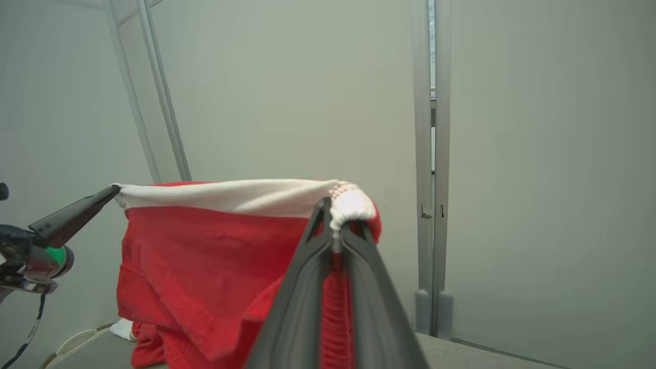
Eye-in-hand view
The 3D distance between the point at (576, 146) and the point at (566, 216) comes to 13.1 cm.
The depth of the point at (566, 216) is 45.1 cm.
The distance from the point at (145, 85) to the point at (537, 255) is 120.8 cm.
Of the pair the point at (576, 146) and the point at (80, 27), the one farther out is the point at (80, 27).
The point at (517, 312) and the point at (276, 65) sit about 82.0 cm from each other.
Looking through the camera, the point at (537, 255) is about 49.8 cm away.
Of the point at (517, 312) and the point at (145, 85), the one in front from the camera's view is the point at (517, 312).
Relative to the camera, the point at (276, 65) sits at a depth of 64.3 cm.
